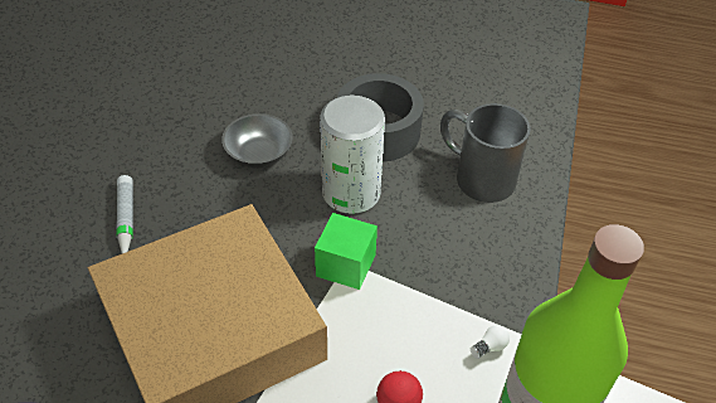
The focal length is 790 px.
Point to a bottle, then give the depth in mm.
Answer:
(564, 367), 534 mm

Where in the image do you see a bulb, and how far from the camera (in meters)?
(491,341), 0.751 meters

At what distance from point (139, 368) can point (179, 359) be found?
0.034 metres

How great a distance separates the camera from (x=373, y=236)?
0.800m

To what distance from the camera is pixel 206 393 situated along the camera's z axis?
0.689 metres

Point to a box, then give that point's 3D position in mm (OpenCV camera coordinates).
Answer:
(209, 317), at (-134, 106, 716)

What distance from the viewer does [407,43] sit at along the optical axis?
1.081m

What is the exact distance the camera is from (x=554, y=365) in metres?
0.538

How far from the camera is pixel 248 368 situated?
694mm

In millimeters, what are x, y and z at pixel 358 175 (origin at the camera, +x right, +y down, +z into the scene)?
(0, -27, 830)

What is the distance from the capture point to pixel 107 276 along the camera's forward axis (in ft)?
2.443

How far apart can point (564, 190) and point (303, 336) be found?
37.8 centimetres

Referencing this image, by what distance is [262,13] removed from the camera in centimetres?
111.8

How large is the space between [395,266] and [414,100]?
21.5cm

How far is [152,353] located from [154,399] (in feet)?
0.149

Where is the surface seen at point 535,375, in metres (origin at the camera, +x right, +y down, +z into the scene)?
(0.127, 0.125, 0.555)

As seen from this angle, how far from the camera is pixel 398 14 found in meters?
1.123
